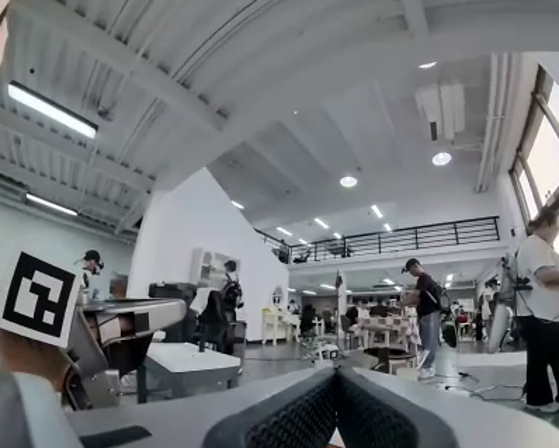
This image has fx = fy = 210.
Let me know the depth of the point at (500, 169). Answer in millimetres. 3593 millimetres
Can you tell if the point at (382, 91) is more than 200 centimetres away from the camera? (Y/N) Y
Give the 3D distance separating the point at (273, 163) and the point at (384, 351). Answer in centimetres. 710.7 centimetres
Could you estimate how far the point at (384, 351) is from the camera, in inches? 22.7 inches
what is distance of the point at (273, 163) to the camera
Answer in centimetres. 722.8 centimetres
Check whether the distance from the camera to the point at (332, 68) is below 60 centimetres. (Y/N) N
